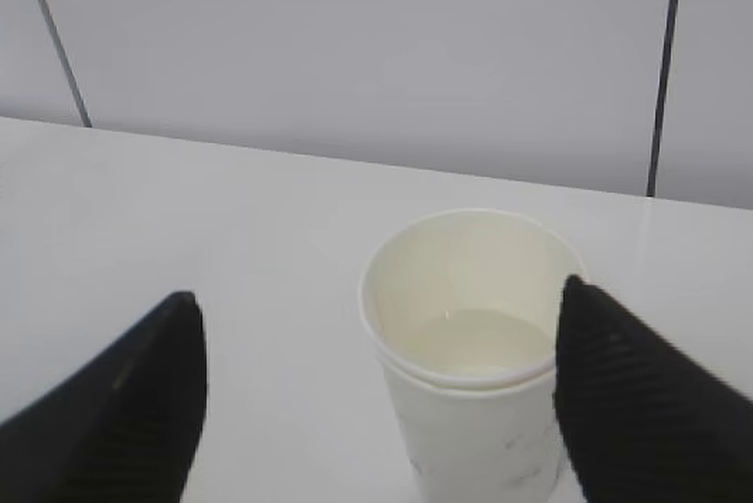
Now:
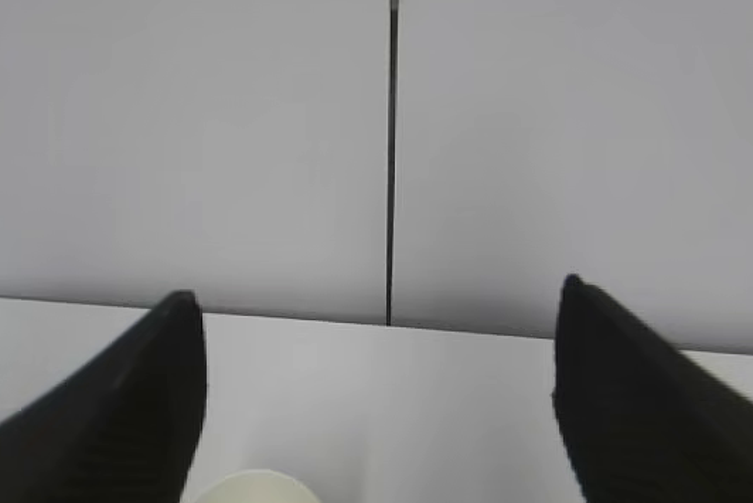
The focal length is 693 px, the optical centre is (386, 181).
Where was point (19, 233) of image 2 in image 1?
[254, 65]
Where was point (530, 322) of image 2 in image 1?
out of view
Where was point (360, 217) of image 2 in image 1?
[629, 26]
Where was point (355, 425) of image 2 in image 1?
[606, 280]
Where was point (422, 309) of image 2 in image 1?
[699, 184]
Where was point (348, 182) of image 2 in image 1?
out of view
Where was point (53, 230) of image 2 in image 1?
[285, 61]
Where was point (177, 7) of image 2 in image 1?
out of view
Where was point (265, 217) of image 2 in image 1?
[509, 32]
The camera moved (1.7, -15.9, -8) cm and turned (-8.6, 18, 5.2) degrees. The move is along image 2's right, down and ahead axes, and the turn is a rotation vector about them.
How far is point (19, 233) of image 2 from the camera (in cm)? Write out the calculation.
Same point in image 1: (254, 65)
Lens distortion: small
Corrected for the turn = (254, 65) rotated by (8.6, -18, -5.2) degrees = (-23, -43)
Disparity in y = -43 - 233 = -276 px
Pixels from centre = -43 - 181 = -224 px
Depth = (focal length * move down - pixels from centre * move ahead) / disparity = (693 * (-15.9) - (-224) * (-8)) / (-276) = (-11018.7 - 1792) / (-276) = -12810.7 / (-276) = 46.4 cm
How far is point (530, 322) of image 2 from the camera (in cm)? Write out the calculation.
Same point in image 1: out of view, so can't triangulate
Depth: about 49.5 cm
